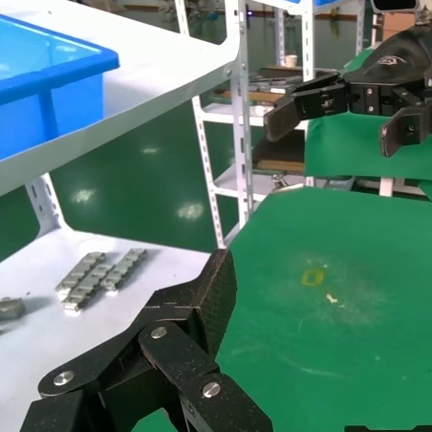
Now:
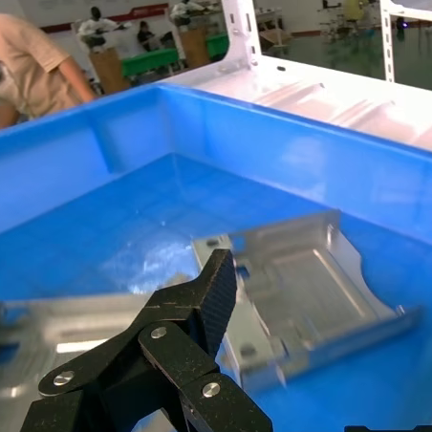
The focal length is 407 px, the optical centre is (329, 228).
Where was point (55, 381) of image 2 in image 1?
on the gripper
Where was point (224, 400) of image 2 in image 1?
on the gripper
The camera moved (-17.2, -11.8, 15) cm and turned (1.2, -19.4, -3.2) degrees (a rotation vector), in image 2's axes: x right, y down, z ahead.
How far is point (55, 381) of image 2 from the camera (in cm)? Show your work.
Match in image 1: it moves with the camera, so can't triangulate
Depth ≈ 9.4 cm
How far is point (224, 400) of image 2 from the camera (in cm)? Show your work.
Match in image 1: it moves with the camera, so can't triangulate
Depth ≈ 8.7 cm
